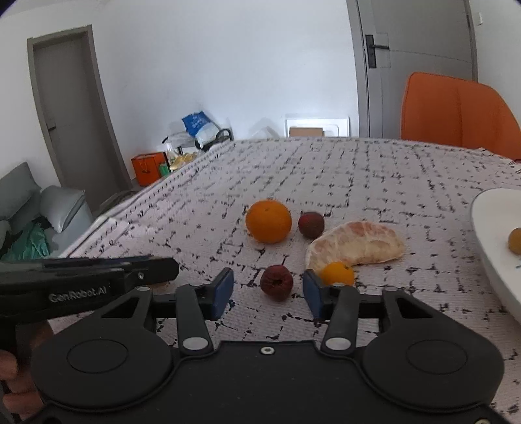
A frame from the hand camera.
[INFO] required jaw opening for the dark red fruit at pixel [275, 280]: 2.4 centimetres
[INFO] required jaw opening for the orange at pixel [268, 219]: 4.2 centimetres
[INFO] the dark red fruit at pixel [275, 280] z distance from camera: 16.7 centimetres
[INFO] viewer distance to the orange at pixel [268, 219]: 21.4 centimetres
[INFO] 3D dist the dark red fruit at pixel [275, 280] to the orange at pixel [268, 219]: 6.3 centimetres
